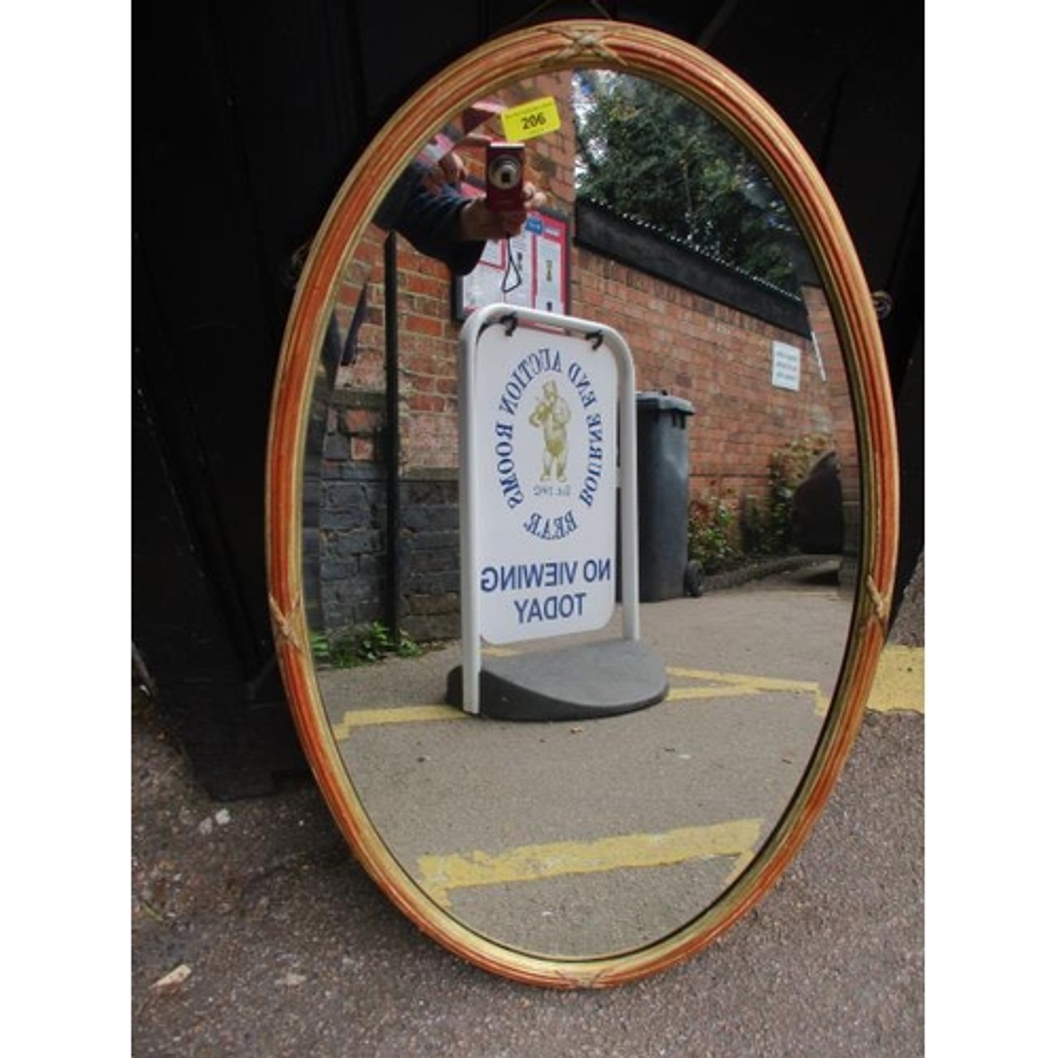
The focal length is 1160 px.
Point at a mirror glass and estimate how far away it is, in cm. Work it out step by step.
Position in the image: (701, 525)
Opposite edges: (549, 965), (608, 26)
Apparent size = √((608 − 549)² + (965 − 26)²) = 941 px
Real size ≈ 77.8 cm
Distance from the camera = focal length × real size / apparent size = 1160 × 77.8 / 941 = 95.9 cm
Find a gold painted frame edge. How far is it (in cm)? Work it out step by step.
Position in the image: (866, 417)
Opposite edges: (570, 984), (595, 20)
Apparent size = √((595 − 570)² + (984 − 20)²) = 964 px
Real size ≈ 77.2 cm
Distance from the camera = focal length × real size / apparent size = 1160 × 77.2 / 964 = 92.9 cm
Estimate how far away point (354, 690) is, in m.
0.925
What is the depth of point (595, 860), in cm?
99.6
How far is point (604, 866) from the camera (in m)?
0.998
